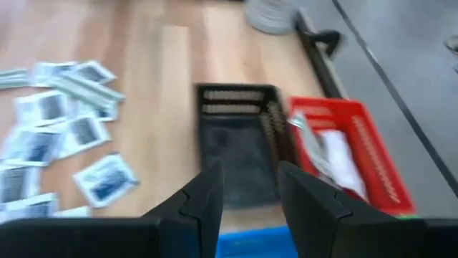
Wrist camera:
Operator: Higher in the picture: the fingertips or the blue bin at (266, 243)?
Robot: the fingertips
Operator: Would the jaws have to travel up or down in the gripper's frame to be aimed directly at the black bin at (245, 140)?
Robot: down
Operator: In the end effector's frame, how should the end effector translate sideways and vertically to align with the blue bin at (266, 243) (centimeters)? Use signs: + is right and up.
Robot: 2.6, -13.0
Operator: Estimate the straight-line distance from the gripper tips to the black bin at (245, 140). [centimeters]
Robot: 21.3
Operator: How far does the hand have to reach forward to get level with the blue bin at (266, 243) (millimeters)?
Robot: 79
